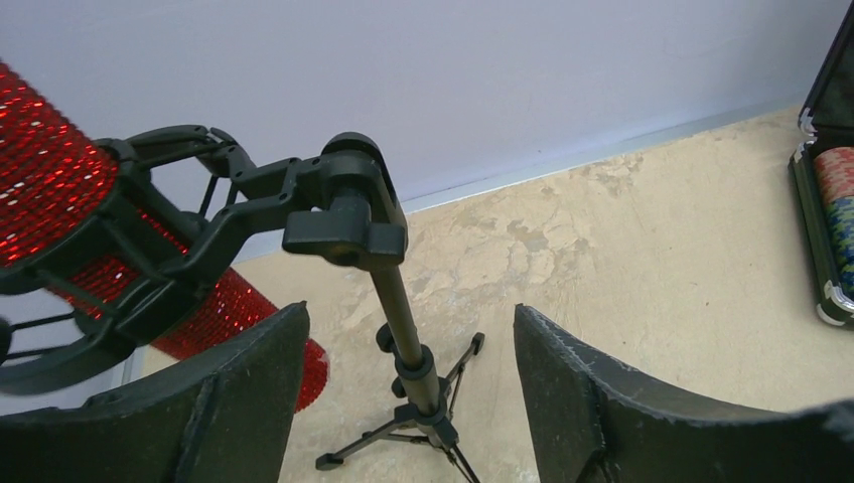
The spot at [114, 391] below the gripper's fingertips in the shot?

yes

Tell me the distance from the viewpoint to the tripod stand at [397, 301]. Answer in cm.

15.8 cm

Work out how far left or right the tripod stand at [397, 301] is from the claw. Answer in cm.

0.5 cm to the left

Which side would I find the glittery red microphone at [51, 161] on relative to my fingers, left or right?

left

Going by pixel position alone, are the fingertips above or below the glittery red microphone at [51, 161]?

below

